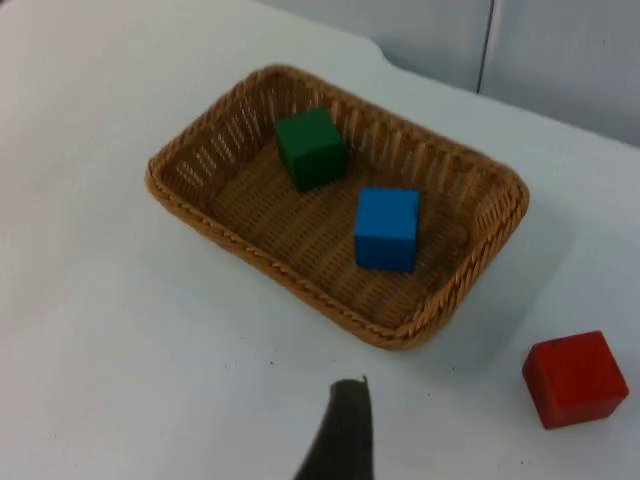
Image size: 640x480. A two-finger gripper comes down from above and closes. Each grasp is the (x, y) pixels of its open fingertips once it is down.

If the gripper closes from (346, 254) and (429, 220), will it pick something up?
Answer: Yes

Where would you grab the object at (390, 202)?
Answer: [[345, 231], [429, 236]]

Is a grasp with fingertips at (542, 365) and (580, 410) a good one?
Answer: No

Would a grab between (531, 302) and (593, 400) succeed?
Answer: No

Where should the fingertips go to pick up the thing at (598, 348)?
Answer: [[534, 339], [606, 436]]

